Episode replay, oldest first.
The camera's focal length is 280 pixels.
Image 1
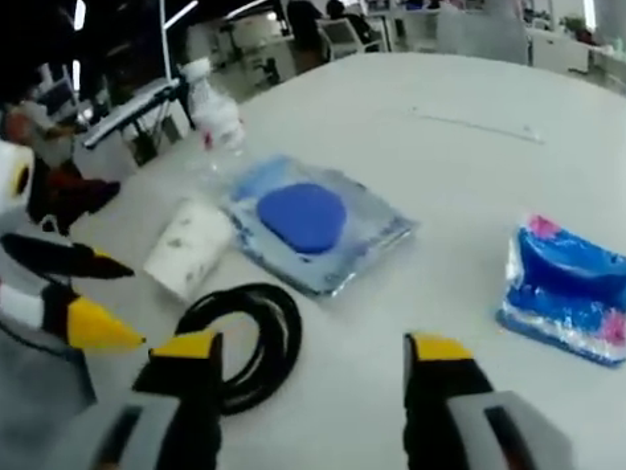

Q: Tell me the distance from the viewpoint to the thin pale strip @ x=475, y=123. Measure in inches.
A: approx. 13.7 inches
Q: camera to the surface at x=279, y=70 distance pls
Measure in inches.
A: approx. 155.8 inches
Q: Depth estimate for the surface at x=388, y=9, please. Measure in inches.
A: approx. 98.2 inches
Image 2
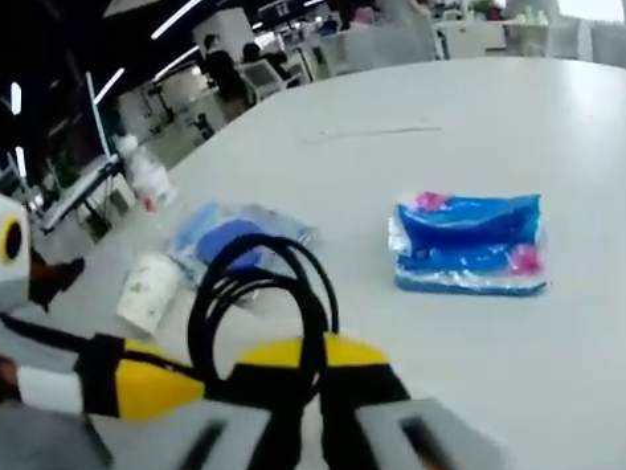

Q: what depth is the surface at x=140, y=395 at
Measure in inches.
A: approx. 3.6 inches
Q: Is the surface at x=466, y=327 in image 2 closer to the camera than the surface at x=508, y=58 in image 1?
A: yes
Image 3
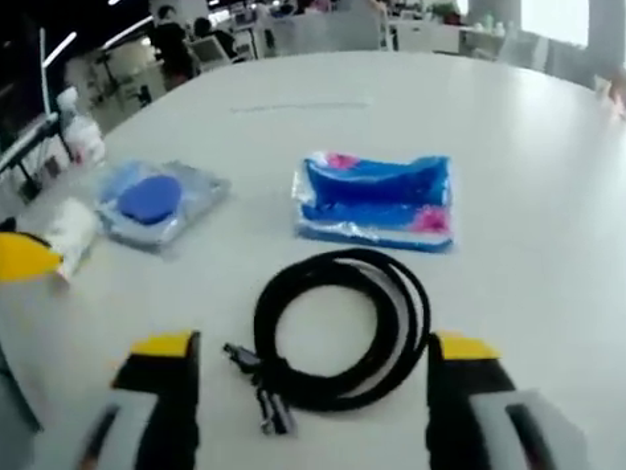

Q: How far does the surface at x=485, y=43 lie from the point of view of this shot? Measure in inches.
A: approx. 79.4 inches
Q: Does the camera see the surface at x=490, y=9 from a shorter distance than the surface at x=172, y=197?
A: no
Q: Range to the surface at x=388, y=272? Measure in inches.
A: approx. 7.3 inches
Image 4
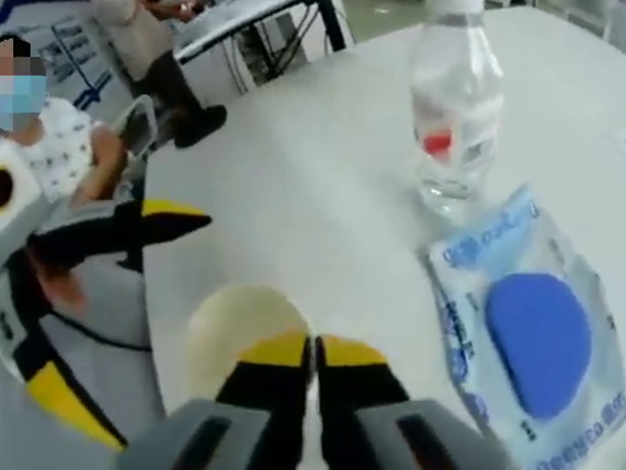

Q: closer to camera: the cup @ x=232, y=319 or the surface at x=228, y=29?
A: the cup @ x=232, y=319
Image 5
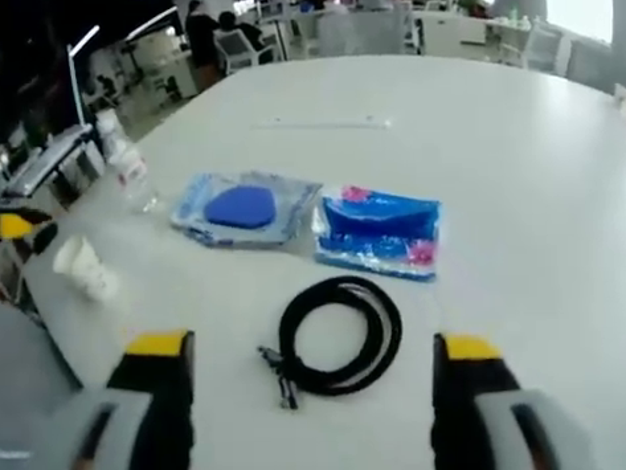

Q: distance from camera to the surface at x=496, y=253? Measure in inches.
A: approx. 9.8 inches
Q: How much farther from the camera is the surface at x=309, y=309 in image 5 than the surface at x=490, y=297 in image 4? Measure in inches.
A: 3.8 inches
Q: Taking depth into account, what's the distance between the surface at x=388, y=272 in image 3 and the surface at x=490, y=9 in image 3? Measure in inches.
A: approx. 200.7 inches
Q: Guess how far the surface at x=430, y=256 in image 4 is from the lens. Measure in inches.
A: approx. 7.4 inches
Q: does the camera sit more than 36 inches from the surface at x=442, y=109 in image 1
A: no
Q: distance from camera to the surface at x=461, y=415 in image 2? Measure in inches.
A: approx. 4.9 inches
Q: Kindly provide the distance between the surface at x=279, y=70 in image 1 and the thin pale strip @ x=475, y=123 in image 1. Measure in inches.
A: approx. 176.1 inches
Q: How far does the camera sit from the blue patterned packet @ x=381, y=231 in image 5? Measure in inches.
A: approx. 11.2 inches
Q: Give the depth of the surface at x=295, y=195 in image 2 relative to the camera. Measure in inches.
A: approx. 15.0 inches
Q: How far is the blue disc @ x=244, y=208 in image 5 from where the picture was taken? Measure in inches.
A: approx. 14.1 inches
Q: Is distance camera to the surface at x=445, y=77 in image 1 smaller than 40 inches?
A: yes
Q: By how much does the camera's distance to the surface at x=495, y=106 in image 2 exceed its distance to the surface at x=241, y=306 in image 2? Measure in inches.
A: approx. 4.9 inches
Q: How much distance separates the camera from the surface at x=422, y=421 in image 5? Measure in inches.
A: approx. 6.6 inches
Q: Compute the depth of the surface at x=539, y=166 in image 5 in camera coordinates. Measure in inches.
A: approx. 12.6 inches
